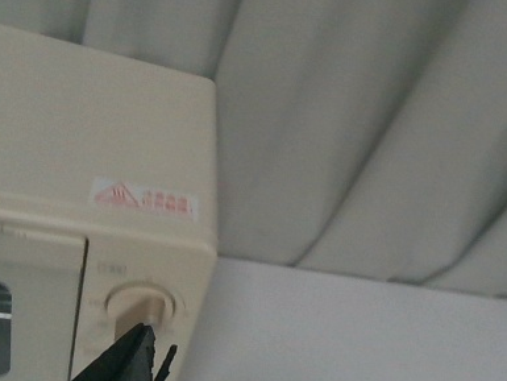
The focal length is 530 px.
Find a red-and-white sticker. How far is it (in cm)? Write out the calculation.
Location: (109, 193)
Edges: (91, 190), (197, 208)
Apparent span = sqrt((197 - 91)^2 + (208 - 190)^2) = 108 px
Physical span: about 5.3 cm
Distance = focal length * physical span / apparent span = 530 * 5.3 / 108 = 26.0 cm
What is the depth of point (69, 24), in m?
0.37
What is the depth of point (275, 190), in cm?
49.6
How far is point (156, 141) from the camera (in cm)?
31.5
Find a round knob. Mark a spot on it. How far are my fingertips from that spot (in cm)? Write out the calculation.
Where the fingertips would meet: pixel (343, 327), depth: about 10.0 cm
Round knob: pixel (133, 305), depth: about 27.7 cm
Forward = object depth - fingertip depth = 27.7 - 10.0 = 17.7 cm
Right of the fingertips: about -9.7 cm
Down from the fingertips: about 2.8 cm
Straight-line distance = sqrt(forward^2 + right^2 + down^2) = sqrt(17.7^2 + (-9.7)^2 + 2.8^2) = 20.4 cm
